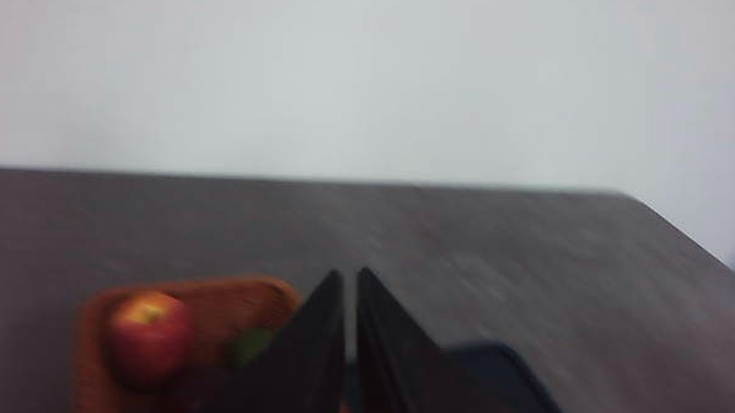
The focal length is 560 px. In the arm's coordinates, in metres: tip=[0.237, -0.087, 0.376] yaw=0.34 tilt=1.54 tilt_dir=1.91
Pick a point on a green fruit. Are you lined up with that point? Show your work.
Green fruit: pixel (252, 341)
Going straight down, the gripper lands: below the image
Offset right in the image ≈ -0.023 m
Offset up in the image ≈ 0.285 m
Image right, in the arm's axes = (cos(yaw), sin(yaw)) = (cos(0.34), sin(0.34)) = (0.943, 0.333)
Image up, in the arm's axes = (-sin(yaw), cos(yaw)) = (-0.333, 0.943)
Move = offset right × image right + offset up × image up = -0.023 × (0.943, 0.333) + 0.285 × (-0.333, 0.943) = (-0.117, 0.261) m
Target = tip + move = (0.237, -0.087) + (-0.117, 0.261) = (0.120, 0.174) m
Distance to move = √((-0.117)² + 0.261²) = 0.286 m
Lined up (within 0.02 m)? 0.286 ≥ 0.02, so no
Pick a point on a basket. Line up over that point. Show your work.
Basket: pixel (111, 412)
Going straight down, the gripper lands: below the image
Offset right in the image ≈ -0.116 m
Offset up in the image ≈ 0.218 m
Image right, in the arm's axes = (cos(yaw), sin(yaw)) = (cos(0.34), sin(0.34)) = (0.943, 0.333)
Image up, in the arm's axes = (-sin(yaw), cos(yaw)) = (-0.333, 0.943)
Move = offset right × image right + offset up × image up = -0.116 × (0.943, 0.333) + 0.218 × (-0.333, 0.943) = (-0.182, 0.167) m
Target = tip + move = (0.237, -0.087) + (-0.182, 0.167) = (0.055, 0.080) m
Distance to move = √((-0.182)² + 0.167²) = 0.247 m
Lined up before the move (within 0.02 m)? 0.247 ≥ 0.02, so no
